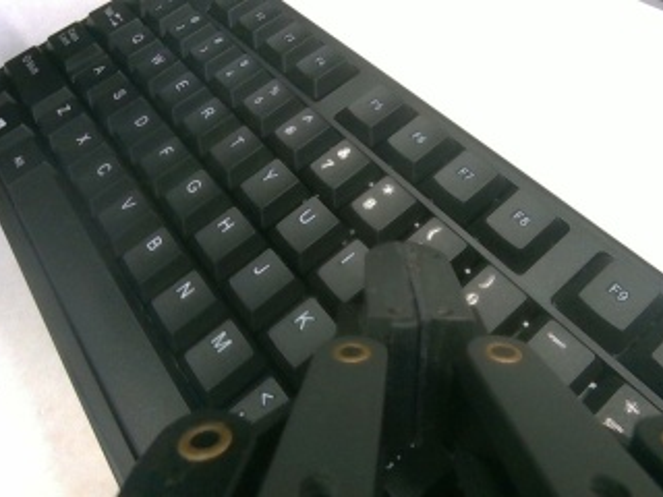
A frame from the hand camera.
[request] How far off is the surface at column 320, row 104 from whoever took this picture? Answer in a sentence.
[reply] The surface at column 320, row 104 sits 14.9 centimeters from the camera.
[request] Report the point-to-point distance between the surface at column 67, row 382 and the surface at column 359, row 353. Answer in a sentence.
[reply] The real-world distance between the surface at column 67, row 382 and the surface at column 359, row 353 is approximately 11.0 centimeters.
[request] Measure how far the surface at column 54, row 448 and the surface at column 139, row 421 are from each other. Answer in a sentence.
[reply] The surface at column 139, row 421 lies at a distance from the surface at column 54, row 448 of about 3.9 centimeters.
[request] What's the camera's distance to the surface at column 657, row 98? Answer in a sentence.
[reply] The distance from the camera to the surface at column 657, row 98 is 15.0 centimeters.
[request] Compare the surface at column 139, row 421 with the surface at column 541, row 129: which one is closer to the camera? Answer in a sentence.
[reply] Of the surface at column 139, row 421 and the surface at column 541, row 129, the camera is closer to the surface at column 139, row 421.
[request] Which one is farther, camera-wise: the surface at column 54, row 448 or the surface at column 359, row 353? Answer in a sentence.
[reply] Of the surface at column 54, row 448 and the surface at column 359, row 353, the one farther from the camera is the surface at column 54, row 448.
